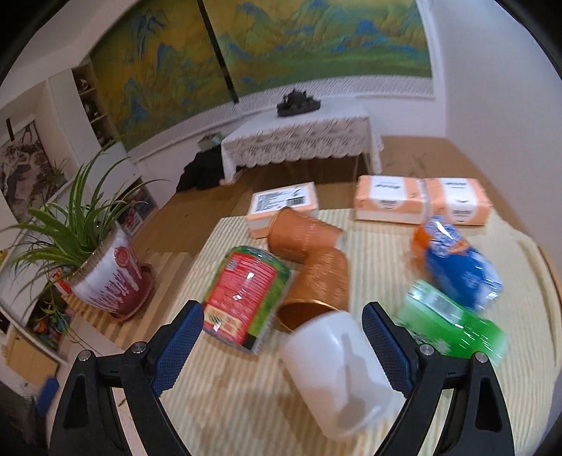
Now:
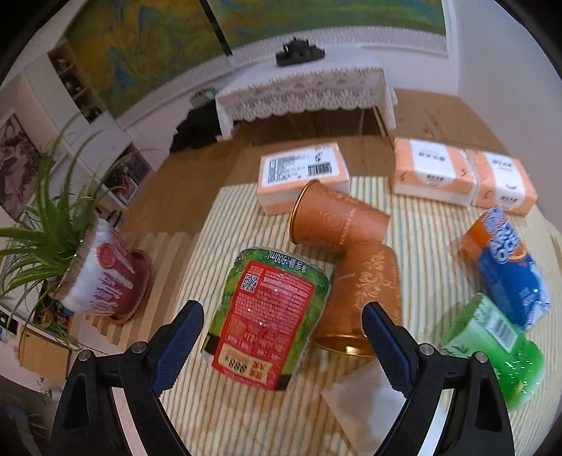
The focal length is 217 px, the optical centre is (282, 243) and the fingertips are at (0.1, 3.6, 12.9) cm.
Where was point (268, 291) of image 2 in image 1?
[244, 270]
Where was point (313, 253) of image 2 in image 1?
[284, 258]
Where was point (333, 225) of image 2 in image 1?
[297, 236]
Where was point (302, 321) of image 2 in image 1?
[266, 294]
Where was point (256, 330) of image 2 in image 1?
[233, 295]
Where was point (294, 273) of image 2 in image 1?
[263, 260]
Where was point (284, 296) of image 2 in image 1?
[255, 273]
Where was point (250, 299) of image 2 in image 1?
[231, 275]
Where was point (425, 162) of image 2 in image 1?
[381, 191]
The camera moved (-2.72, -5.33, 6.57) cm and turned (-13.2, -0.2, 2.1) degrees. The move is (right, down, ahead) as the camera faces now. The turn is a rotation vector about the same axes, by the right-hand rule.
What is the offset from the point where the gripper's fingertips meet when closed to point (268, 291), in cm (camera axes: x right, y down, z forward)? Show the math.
In image 1: (244, 270)
Lens distortion: small
Corrected for the turn = (244, 270) rotated by (13.2, 0.2, -2.1) degrees = (245, 221)
Parallax in y = 221 - 291 = -70 px
Pixels from centre = 221 - 243 = -22 px
Depth = (focal length * move down - pixels from centre * move ahead) / parallax = (217 * (-5.33) - (-22) * 6.57) / (-70) = (-1156.61 - (-144.54)) / (-70) = -1012.07 / (-70) = 14.5 cm
Right of the camera = (x - centre x) * depth / focal length = (268 - 282) * 14.5 / 217 = -0.9 cm
Down from the camera = (y - centre y) * depth / focal length = (291 - 243) * 14.5 / 217 = 3.2 cm
From the fingertips = (right, down, depth) - fingertips = (-0.9, 3.2, 14.5) - (0.1, 3.6, 12.9) = (-1.0, -0.4, 1.6) cm
Between the fingers? no
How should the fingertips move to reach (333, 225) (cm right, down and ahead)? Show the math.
In image 1: (297, 236)
Lens distortion: small
Corrected for the turn = (297, 236) rotated by (13.2, 0.2, -2.1) degrees = (297, 184)
Parallax in y = 184 - 225 = -41 px
Pixels from centre = 184 - 243 = -59 px
Depth = (focal length * move down - pixels from centre * move ahead) / parallax = (217 * (-5.33) - (-59) * 6.57) / (-41) = (-1156.61 - (-387.63)) / (-41) = -768.98 / (-41) = 18.8 cm
Right of the camera ~ 4.6 cm
Down from the camera ~ -1.6 cm
From the fingertips = (right, down, depth) - fingertips = (4.6, -1.6, 18.8) - (0.1, 3.6, 12.9) = (4.5, -5.2, 5.9) cm
Between the fingers? no
